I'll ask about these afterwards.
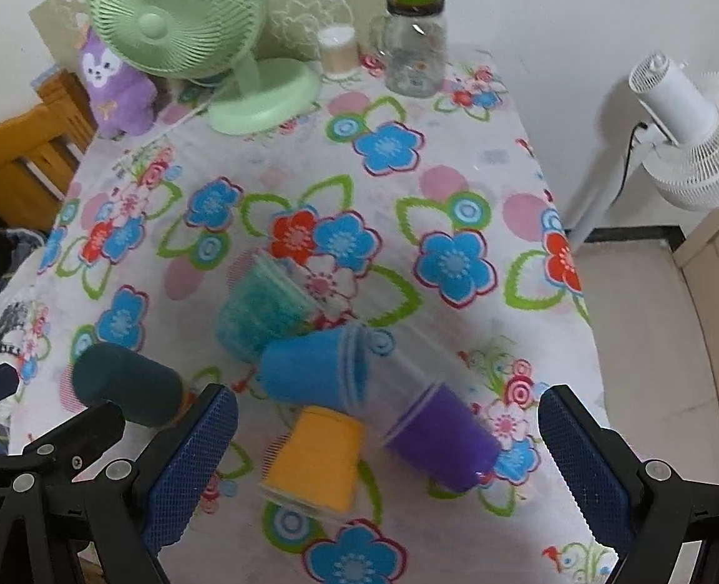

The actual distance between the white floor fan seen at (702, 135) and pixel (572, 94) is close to 27.9 centimeters.
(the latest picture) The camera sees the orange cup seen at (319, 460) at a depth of 25.1 centimeters.
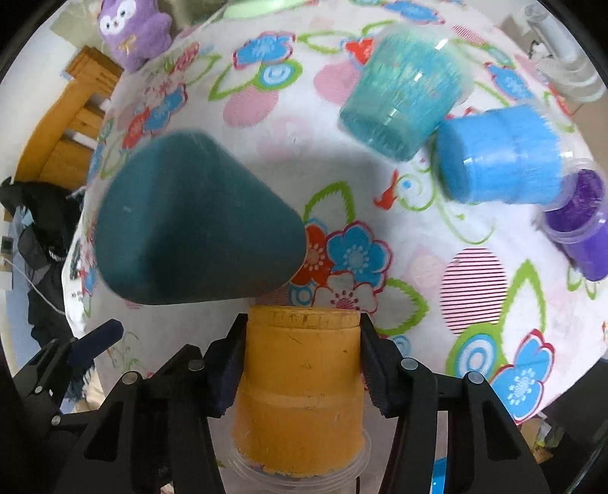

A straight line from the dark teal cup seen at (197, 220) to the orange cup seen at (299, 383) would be 6.7 centimeters long.
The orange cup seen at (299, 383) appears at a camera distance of 7.9 centimeters.
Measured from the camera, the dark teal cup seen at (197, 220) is 5.3 centimeters away.
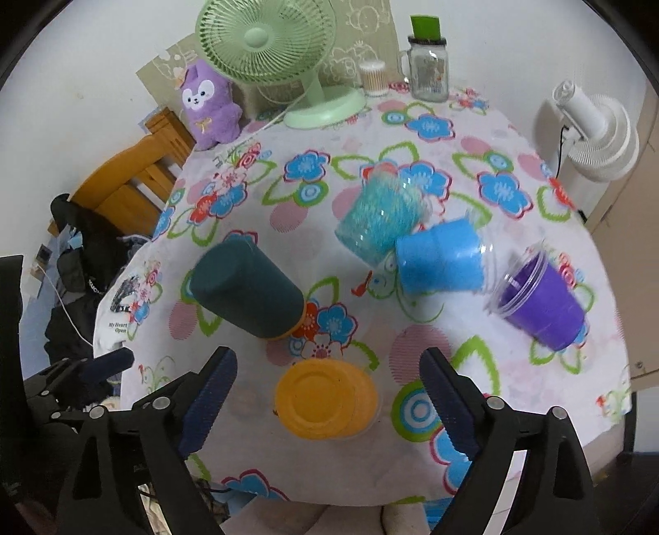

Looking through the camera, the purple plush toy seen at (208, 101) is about 38.9 centimeters away.
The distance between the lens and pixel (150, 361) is 28.5 centimeters.
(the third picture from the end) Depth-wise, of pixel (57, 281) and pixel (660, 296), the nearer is pixel (57, 281).
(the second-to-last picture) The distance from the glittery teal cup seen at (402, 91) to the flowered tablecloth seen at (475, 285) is 12.7 centimeters.
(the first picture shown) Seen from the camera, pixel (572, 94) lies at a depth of 59.5 centimeters.
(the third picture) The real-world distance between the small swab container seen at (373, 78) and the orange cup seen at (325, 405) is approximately 55.6 centimeters.
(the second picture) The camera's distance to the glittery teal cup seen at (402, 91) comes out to 9.1 centimeters.
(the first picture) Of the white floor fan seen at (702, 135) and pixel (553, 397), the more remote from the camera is the white floor fan seen at (702, 135).
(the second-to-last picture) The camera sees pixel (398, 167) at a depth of 14.2 centimeters.
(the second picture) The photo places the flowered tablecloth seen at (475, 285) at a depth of 12.5 centimeters.
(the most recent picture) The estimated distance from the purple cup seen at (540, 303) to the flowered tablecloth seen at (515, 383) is 8.3 centimeters.
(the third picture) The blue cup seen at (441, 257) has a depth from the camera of 18.6 centimeters.
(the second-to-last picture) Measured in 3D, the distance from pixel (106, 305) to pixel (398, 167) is 32.2 centimeters.
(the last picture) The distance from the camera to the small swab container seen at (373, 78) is 38.8 centimeters.
